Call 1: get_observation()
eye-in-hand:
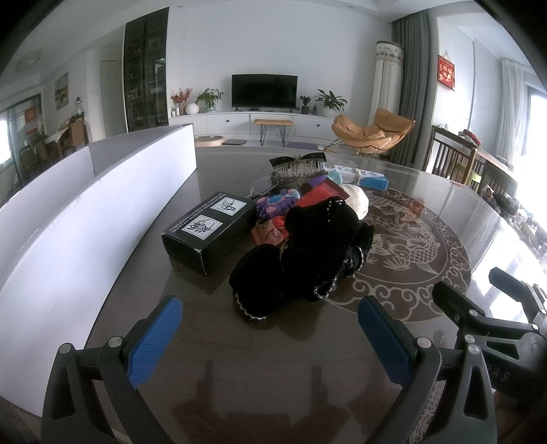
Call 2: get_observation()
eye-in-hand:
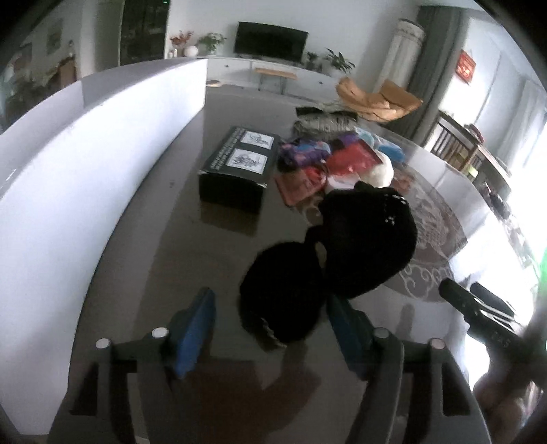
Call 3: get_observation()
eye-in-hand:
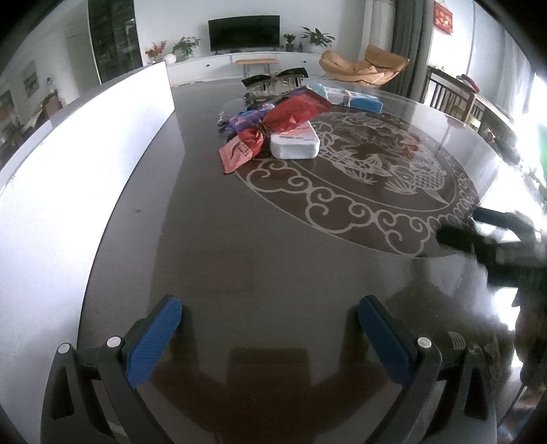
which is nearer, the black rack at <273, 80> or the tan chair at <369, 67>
black rack
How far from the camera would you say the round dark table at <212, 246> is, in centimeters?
13.5
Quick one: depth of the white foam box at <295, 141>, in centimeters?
17.8
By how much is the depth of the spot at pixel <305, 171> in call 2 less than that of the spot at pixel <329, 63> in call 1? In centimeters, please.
178.6
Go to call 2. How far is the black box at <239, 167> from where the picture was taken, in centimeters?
17.5
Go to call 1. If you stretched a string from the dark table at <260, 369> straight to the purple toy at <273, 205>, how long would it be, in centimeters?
19.0
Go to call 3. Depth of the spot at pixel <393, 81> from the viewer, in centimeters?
156.6
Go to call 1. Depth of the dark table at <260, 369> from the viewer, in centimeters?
13.1
